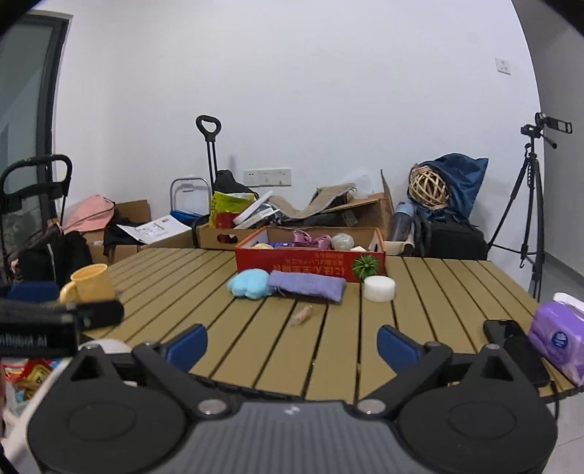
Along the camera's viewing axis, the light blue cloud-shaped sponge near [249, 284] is 49.8 cm out.
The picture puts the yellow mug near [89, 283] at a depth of 43.4 cm.
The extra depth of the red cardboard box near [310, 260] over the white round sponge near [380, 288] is 9.2 cm.
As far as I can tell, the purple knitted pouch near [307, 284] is 48.2 cm from the camera.
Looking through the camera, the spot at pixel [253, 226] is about 78.3 cm away.
